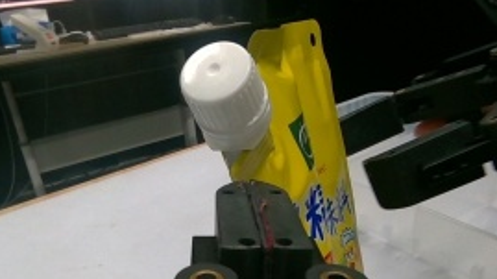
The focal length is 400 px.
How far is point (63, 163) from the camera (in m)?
1.78
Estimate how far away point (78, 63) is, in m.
1.18
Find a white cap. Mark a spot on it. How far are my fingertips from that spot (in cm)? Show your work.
Where the fingertips would meet: pixel (243, 219), depth ≈ 11.4 cm
White cap: pixel (224, 87), depth ≈ 11.8 cm
Ahead = object depth − fingertip depth = 11.8 − 11.4 = 0.4 cm
Right of the fingertips ≈ -0.5 cm
Down from the fingertips ≈ -3.8 cm
Total distance = √(ahead² + right² + down²) = √(0.4² + (-0.5)² + (-3.8)²) = 3.9 cm
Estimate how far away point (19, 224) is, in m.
0.46
